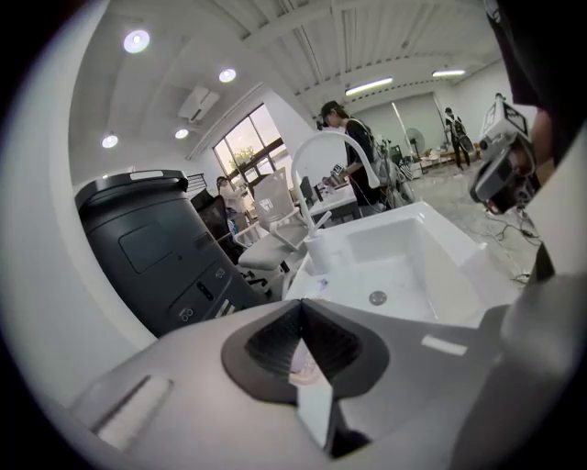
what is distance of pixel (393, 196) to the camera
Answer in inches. 33
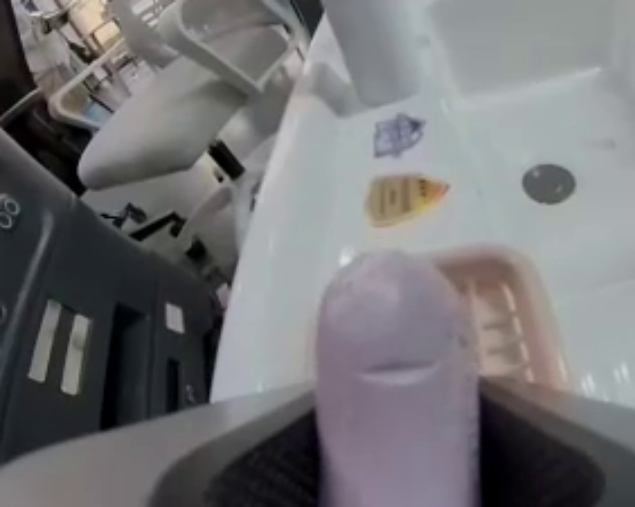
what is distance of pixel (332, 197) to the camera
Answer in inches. 7
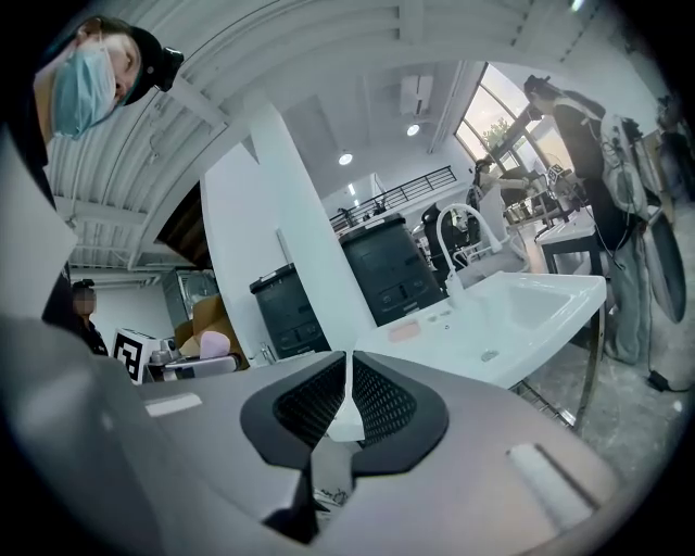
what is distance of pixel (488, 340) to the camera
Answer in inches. 18
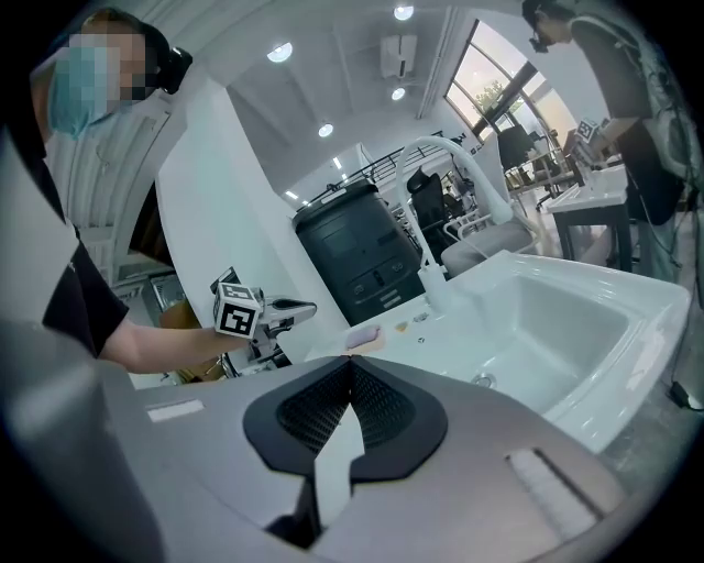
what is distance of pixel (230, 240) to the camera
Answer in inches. 22
